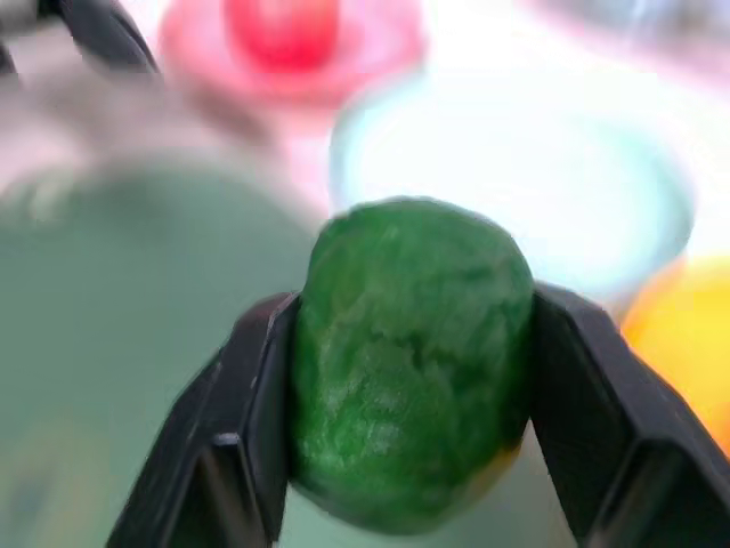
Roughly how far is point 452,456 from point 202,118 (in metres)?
0.288

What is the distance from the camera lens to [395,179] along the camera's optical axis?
0.861 ft

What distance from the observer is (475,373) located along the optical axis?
0.072 meters

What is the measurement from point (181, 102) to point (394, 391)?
30.4cm

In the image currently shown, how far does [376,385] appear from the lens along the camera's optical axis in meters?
0.069

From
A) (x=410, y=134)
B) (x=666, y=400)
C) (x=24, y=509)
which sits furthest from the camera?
(x=410, y=134)

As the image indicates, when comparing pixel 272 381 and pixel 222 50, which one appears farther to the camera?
pixel 222 50

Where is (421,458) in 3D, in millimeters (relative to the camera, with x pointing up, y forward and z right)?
(-28, 68, 9)

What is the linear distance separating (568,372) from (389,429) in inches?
1.15

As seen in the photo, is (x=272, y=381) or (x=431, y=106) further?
(x=431, y=106)

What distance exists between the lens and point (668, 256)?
22.4 cm

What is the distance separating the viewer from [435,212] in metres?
0.086

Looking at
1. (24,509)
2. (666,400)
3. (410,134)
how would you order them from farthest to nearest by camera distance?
1. (410,134)
2. (24,509)
3. (666,400)

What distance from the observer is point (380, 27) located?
14.59 inches

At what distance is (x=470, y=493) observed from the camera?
0.073m

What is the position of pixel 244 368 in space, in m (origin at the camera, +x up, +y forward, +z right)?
(-0.014, 0.066, -0.017)

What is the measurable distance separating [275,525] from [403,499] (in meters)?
0.020

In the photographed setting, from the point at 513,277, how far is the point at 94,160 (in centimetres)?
27.4

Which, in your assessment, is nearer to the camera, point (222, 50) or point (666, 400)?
point (666, 400)

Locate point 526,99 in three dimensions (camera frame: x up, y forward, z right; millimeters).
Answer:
(119, 310, 115)

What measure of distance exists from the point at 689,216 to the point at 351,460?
25.8 cm

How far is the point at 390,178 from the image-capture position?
263 millimetres

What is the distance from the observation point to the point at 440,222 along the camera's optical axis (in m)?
0.084
